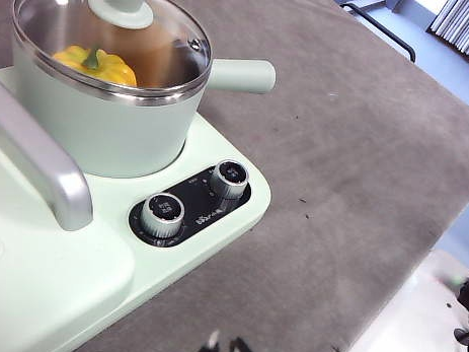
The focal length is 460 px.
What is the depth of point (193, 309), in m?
0.411
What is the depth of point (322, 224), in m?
0.533
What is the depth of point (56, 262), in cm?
29.3
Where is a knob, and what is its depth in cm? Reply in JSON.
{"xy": [163, 210], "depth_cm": 36.7}
